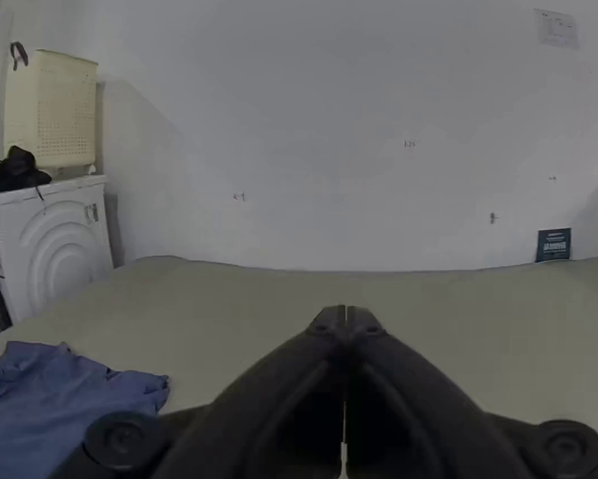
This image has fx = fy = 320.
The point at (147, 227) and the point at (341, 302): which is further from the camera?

the point at (147, 227)

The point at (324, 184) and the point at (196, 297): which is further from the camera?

the point at (324, 184)

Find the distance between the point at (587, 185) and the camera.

94.9 cm

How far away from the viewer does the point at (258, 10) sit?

101.5 cm

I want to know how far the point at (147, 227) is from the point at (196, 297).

56.6 cm

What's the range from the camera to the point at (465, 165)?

104.1 cm

